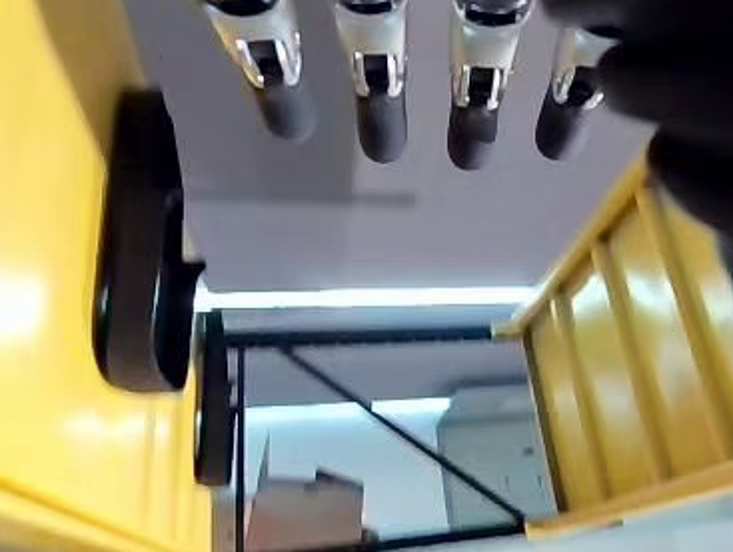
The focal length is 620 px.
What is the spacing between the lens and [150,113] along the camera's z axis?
0.60m

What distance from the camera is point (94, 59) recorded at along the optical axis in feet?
1.83

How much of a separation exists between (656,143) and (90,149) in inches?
20.94

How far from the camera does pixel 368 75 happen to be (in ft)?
0.54

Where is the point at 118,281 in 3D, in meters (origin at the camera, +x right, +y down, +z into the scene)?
(-0.196, 0.005, 0.526)

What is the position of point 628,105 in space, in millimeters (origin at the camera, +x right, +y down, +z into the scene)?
(29, -19, 68)

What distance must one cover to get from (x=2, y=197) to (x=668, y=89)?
38.9 centimetres

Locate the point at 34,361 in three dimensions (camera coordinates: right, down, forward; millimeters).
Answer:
(-201, 53, 403)

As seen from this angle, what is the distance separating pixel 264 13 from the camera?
134 millimetres

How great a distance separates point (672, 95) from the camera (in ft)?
0.20

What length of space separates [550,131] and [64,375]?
0.39m

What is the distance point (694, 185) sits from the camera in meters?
0.07

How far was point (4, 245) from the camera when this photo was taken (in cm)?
37.0

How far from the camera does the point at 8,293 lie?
37.2 cm

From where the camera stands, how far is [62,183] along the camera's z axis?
1.537 ft

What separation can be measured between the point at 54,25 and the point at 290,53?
0.39 metres
